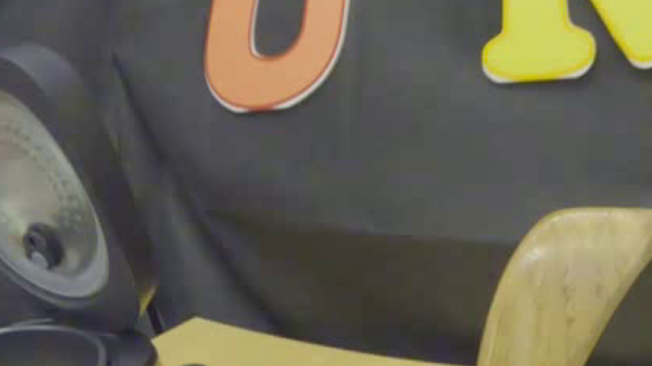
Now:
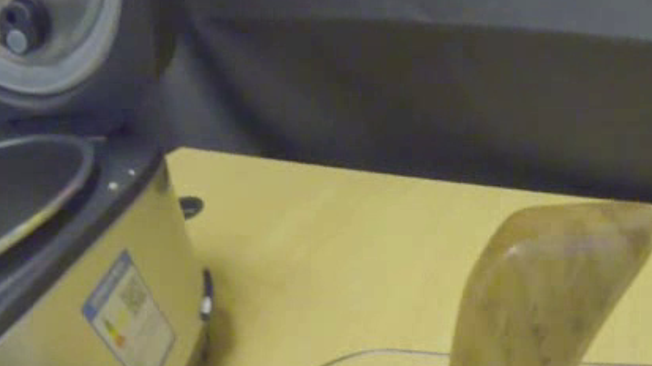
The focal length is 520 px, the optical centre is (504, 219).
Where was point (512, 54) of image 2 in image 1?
[451, 254]
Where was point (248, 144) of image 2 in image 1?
[250, 317]
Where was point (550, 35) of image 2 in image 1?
[480, 236]
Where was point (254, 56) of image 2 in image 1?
[247, 245]
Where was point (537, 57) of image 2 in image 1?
[473, 256]
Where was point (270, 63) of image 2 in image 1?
[260, 253]
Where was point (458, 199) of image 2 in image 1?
out of view
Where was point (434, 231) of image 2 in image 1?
out of view
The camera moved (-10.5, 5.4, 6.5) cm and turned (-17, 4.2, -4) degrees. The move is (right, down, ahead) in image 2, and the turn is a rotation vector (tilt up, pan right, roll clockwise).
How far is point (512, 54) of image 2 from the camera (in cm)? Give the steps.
In image 1: (451, 254)
Lens distortion: too large to triangulate
Depth by eye ~ 49.0 cm
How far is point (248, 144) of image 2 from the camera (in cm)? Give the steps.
In image 1: (250, 317)
Lens distortion: too large to triangulate
Depth by eye ~ 68.4 cm
